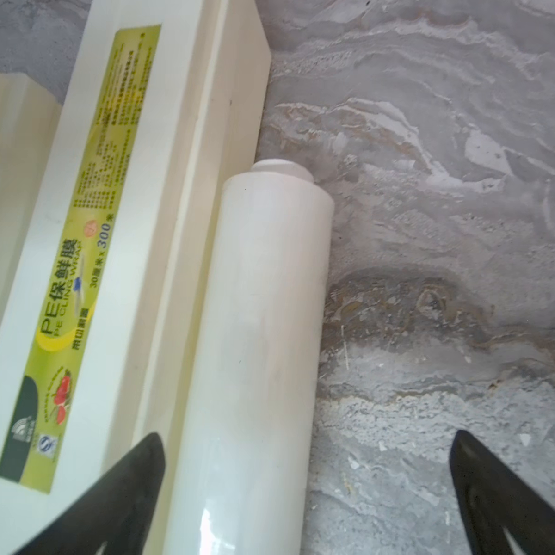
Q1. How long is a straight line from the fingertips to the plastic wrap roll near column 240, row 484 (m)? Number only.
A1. 0.062

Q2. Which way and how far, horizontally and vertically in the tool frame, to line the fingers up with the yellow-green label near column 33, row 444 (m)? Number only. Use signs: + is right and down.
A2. (-0.122, 0.036)

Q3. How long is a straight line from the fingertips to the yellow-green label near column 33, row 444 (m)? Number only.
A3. 0.130

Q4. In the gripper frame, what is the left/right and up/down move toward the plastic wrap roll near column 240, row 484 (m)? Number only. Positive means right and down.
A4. (-0.031, 0.050)

